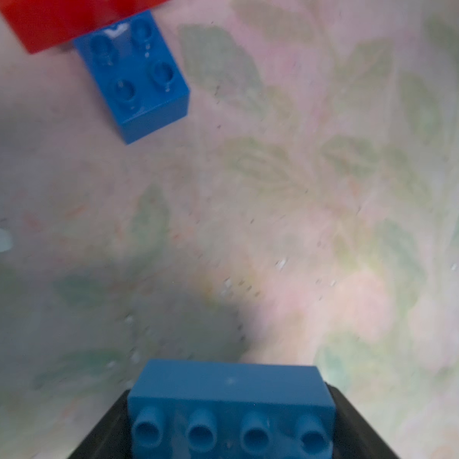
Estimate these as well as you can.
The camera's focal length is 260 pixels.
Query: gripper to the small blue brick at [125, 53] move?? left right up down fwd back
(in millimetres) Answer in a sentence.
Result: In gripper coordinates, the offset from the fingertips to the small blue brick at [125, 53] is 38 millimeters to the left, 104 millimeters up and 52 millimeters forward.
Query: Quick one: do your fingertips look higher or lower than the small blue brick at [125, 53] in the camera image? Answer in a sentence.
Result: The fingertips are lower in the camera image.
